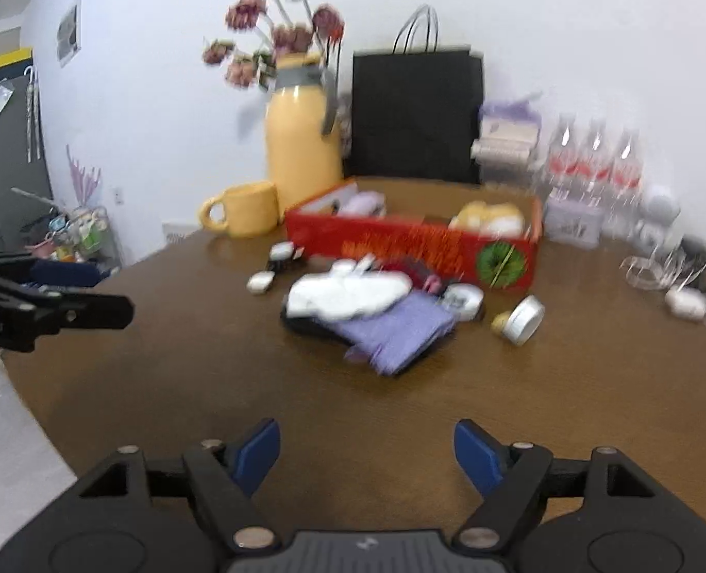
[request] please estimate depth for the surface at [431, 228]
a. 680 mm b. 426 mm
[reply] b
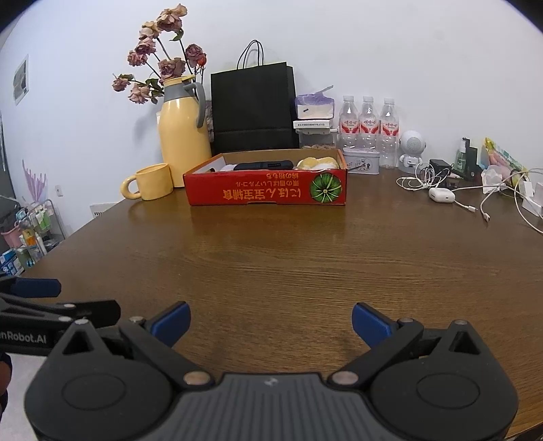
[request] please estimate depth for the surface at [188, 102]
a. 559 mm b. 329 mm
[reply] a
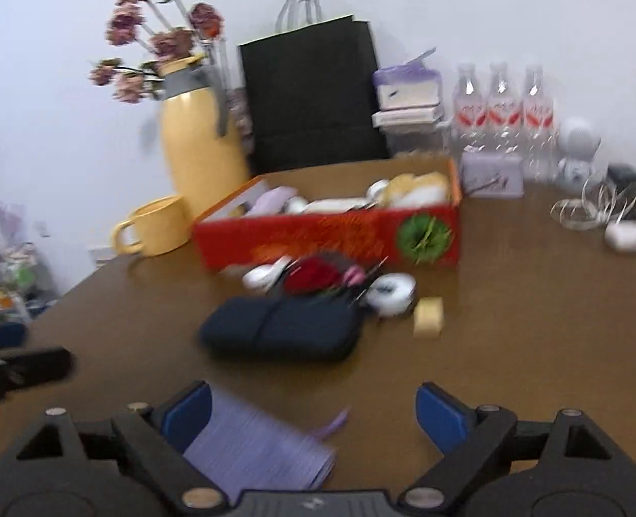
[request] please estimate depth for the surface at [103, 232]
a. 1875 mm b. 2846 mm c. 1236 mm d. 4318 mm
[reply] c
